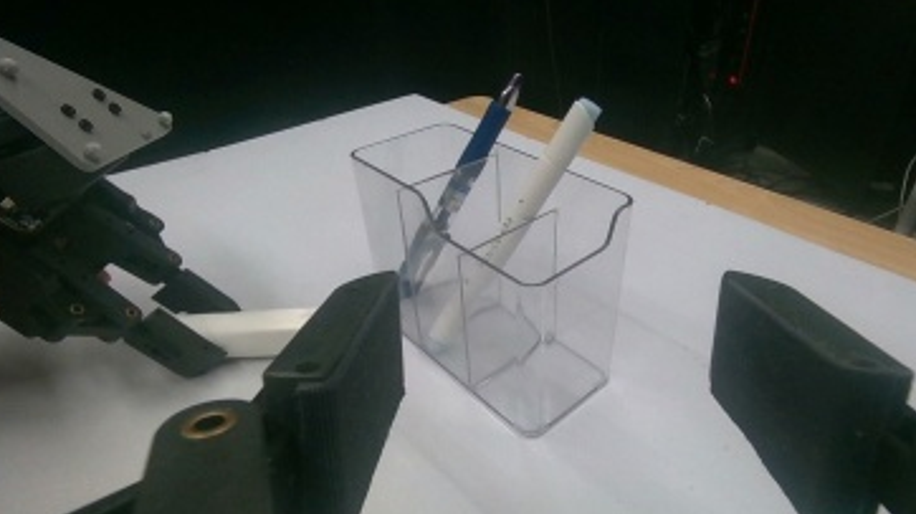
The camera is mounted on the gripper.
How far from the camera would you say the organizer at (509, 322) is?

The depth is 21.9 centimeters.

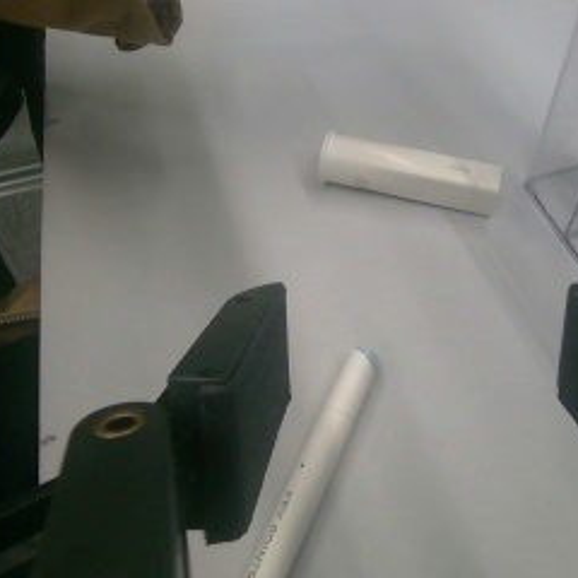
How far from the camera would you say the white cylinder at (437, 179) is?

The depth is 25.3 centimeters.

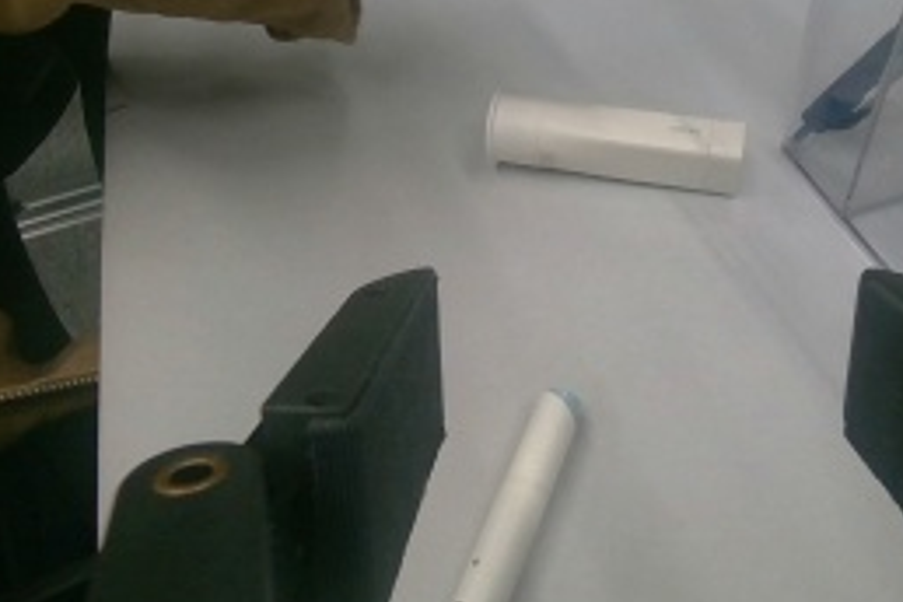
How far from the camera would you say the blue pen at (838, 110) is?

The depth is 23.8 centimeters.

